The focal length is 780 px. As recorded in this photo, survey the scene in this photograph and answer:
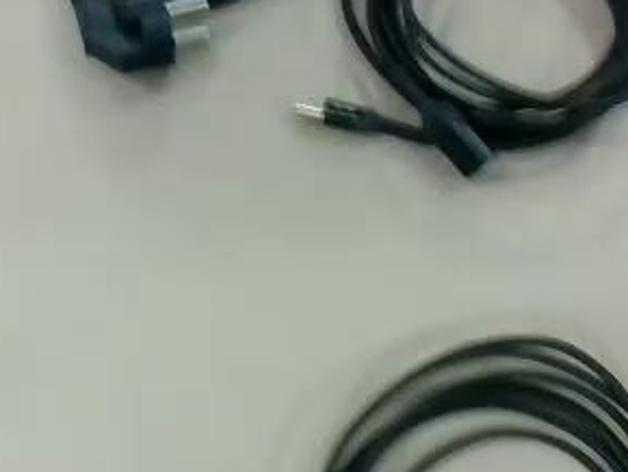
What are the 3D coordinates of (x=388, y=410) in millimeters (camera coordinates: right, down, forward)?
(30, 70, 309)

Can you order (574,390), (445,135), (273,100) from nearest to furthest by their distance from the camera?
(574,390)
(445,135)
(273,100)

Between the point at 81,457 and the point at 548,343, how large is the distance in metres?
0.20

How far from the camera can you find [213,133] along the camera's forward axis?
1.121 feet

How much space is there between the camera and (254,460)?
30.8 centimetres

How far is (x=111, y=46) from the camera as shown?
0.32m

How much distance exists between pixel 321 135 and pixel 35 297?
14.3 cm

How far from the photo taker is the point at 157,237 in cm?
33.2

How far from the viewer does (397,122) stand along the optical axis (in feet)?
1.10

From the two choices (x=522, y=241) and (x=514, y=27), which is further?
(x=514, y=27)

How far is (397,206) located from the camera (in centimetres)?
33.2

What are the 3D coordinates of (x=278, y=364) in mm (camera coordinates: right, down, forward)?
(-15, 52, 317)

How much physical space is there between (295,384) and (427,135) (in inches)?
4.67

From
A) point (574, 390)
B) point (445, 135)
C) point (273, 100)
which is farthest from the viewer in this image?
point (273, 100)

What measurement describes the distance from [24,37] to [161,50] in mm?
83

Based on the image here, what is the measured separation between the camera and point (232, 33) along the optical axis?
1.158 ft

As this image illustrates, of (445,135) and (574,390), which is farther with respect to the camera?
(445,135)

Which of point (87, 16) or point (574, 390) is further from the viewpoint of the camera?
point (87, 16)

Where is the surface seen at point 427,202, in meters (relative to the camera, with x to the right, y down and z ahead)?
(0.048, -0.015, 0.332)

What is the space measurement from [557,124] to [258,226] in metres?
0.14

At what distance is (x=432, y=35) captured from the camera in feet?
1.14

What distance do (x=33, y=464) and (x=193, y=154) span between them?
0.15 metres

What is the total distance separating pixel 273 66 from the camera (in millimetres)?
348
